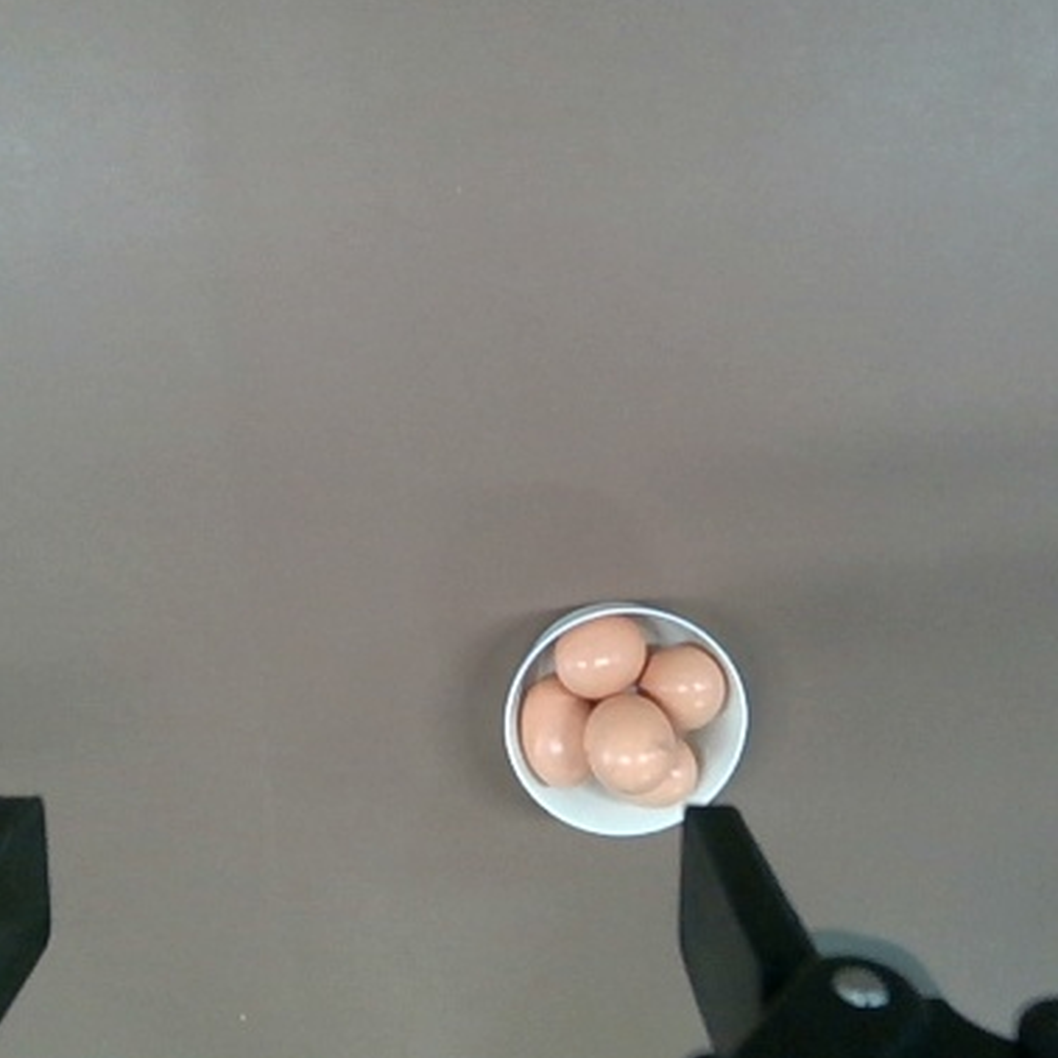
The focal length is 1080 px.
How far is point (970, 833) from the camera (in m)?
0.58
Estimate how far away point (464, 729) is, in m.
0.58
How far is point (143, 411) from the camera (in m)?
0.55
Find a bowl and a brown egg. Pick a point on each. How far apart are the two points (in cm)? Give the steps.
Bowl: pixel (590, 805), depth ≈ 53.8 cm
Brown egg: pixel (554, 716), depth ≈ 52.9 cm
Offset across the image ≈ 5.1 cm
Depth offset = 53.8 - 52.9 = 0.9 cm
Straight-line distance = √(offset across the image² + depth offset²) = √(5.1² + 0.9²) = 5.2 cm
